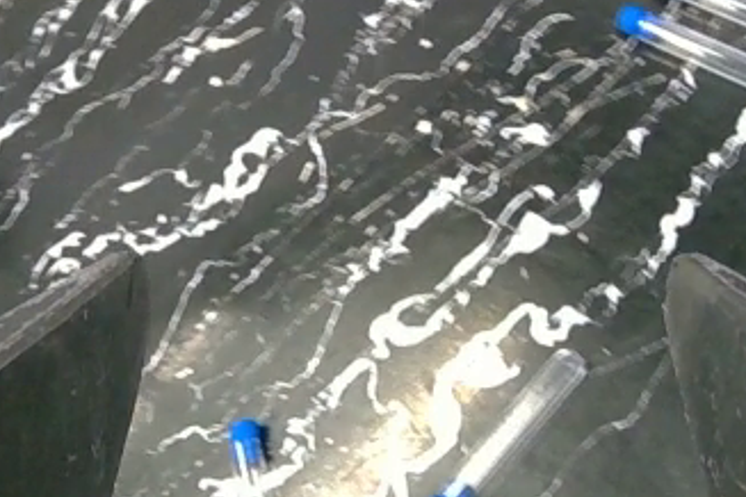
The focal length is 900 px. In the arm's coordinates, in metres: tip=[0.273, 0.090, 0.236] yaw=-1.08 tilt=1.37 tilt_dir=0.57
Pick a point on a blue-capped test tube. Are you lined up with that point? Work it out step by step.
Blue-capped test tube: pixel (247, 434)
Where the gripper would land if lowered straight down: (618, 472)
Error right in the image ~ -0.160 m
Error up in the image ~ 0.024 m
Image right, in the arm's axes = (cos(yaw), sin(yaw)) = (cos(-1.08), sin(-1.08)) = (0.471, -0.882)
Image up, in the arm's axes = (-sin(yaw), cos(yaw)) = (0.882, 0.471)
Move = error right * image right + error up * image up = -0.160 * (0.471, -0.882) + 0.024 * (0.882, 0.471) = (-0.054, 0.152) m
New position = tip + move = (0.273, 0.090) + (-0.054, 0.152) = (0.219, 0.242) m
Length of the move = sqrt((-0.054)**2 + 0.152**2) = 0.161 m
Lined up (within 0.02 m)? 0.161 >= 0.02, so no
